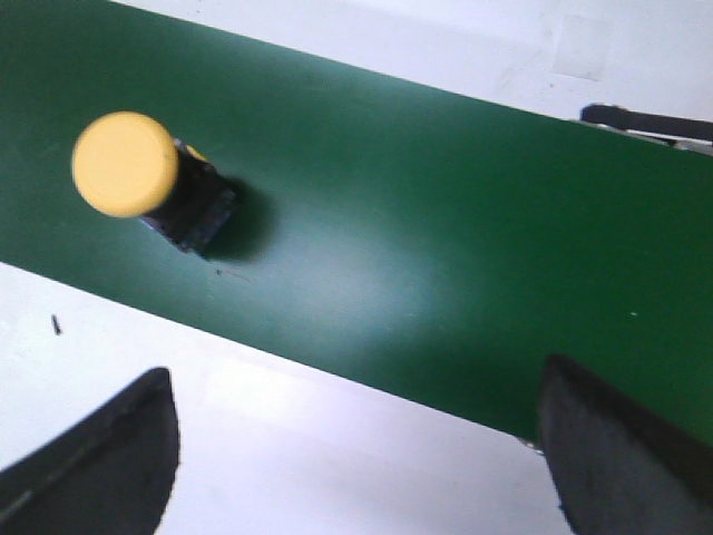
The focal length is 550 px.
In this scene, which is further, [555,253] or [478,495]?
[478,495]

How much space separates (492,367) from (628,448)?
0.17 metres

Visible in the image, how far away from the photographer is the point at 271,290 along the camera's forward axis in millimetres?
261

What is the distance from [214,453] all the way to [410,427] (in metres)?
0.12

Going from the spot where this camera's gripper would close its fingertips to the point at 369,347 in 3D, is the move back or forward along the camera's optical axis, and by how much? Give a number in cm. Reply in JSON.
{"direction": "forward", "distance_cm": 13.7}

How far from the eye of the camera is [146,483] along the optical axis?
99 millimetres

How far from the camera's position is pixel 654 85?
0.33 meters

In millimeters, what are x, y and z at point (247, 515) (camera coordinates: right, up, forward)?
(-60, -149, 316)

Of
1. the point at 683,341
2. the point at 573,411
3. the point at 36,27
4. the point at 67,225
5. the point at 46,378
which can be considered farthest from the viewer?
the point at 46,378

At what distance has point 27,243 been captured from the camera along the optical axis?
27.9 cm

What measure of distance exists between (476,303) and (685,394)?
0.10 m

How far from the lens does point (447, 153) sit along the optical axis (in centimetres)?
26.3

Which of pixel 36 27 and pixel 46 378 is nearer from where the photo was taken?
pixel 36 27

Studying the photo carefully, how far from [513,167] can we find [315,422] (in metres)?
0.18

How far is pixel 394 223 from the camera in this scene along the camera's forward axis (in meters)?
0.26

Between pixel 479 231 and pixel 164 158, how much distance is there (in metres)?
0.14

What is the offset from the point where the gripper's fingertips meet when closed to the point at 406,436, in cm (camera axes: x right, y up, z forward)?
(2.7, -7.2, 19.8)

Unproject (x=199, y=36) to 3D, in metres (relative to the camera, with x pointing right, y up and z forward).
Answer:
(-0.078, 0.112, 0.283)

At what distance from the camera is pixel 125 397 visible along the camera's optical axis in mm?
98

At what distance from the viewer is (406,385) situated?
250 millimetres

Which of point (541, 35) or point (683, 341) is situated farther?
point (541, 35)

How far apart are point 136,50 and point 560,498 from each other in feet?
0.93

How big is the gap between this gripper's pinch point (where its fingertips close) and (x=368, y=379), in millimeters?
137

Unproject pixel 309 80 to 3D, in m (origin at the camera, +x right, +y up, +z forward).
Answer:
(-0.022, 0.086, 0.274)

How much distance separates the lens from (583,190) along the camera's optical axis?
0.836ft

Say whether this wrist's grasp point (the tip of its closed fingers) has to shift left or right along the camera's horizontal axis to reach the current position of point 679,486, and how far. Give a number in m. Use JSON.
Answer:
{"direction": "right", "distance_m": 0.038}

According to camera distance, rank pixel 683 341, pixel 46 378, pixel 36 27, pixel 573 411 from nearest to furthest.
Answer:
pixel 573 411 < pixel 683 341 < pixel 36 27 < pixel 46 378
